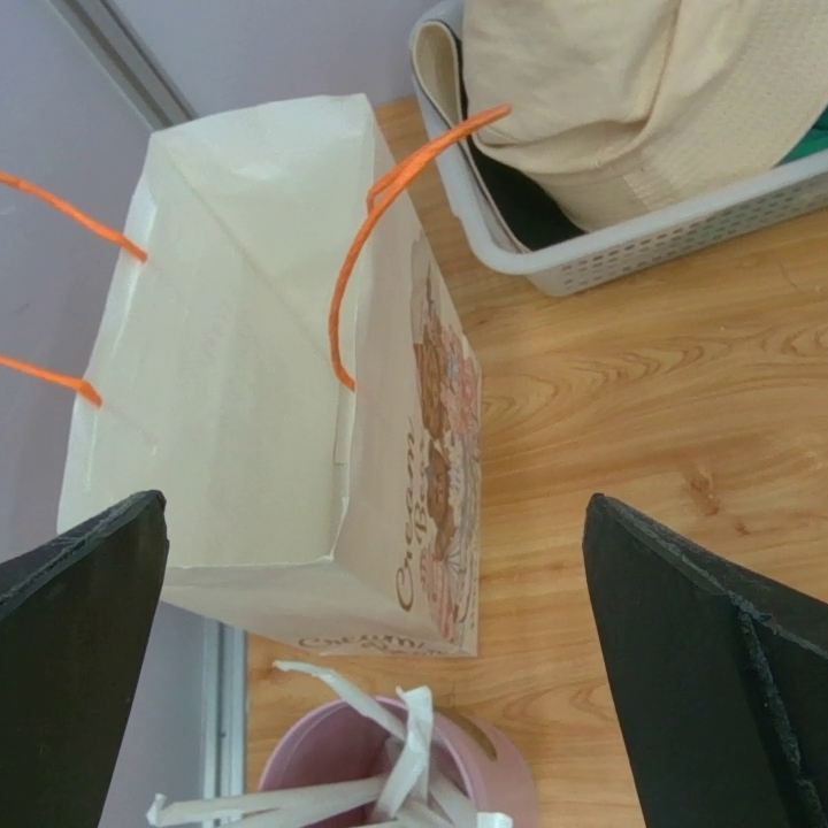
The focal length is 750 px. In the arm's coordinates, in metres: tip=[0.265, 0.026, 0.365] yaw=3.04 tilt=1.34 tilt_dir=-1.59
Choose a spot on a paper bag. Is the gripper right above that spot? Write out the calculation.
Paper bag: pixel (236, 380)
Where the gripper would land: (578, 695)
Offset right in the picture ~ -0.153 m
Offset up in the picture ~ 0.156 m
Picture right, in the arm's axes = (cos(yaw), sin(yaw)) = (cos(3.04), sin(3.04)) = (-0.995, 0.101)
Picture up, in the arm's axes = (-sin(yaw), cos(yaw)) = (-0.101, -0.995)
Move = offset right * picture right + offset up * picture up = -0.153 * (-0.995, 0.101) + 0.156 * (-0.101, -0.995) = (0.136, -0.171) m
Target = tip + move = (0.265, 0.026) + (0.136, -0.171) = (0.401, -0.145) m
Distance to move = sqrt(0.136**2 + (-0.171)**2) = 0.218 m
Lined up (within 0.02 m)? 0.218 >= 0.02, so no
